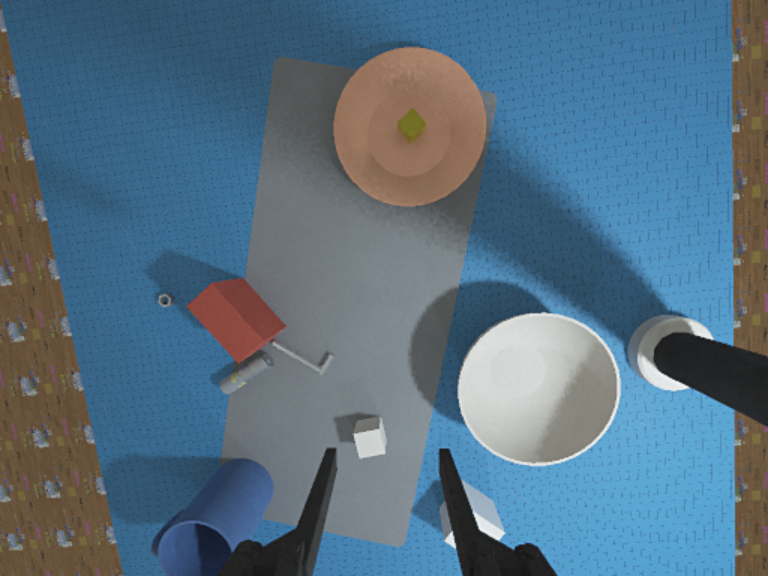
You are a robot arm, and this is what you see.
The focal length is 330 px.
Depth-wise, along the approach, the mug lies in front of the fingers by 7.1 inches.
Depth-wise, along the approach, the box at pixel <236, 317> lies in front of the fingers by 7.7 inches.
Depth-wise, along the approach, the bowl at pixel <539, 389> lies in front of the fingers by 9.9 inches.
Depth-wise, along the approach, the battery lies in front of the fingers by 9.8 inches.
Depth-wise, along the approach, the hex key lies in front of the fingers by 10.2 inches.
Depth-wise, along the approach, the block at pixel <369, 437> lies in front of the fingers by 9.1 inches.
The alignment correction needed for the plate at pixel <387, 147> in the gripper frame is 0.0 inches to the left and 8.9 inches up.
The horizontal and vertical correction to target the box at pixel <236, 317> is 6.4 inches to the left and 1.2 inches up.
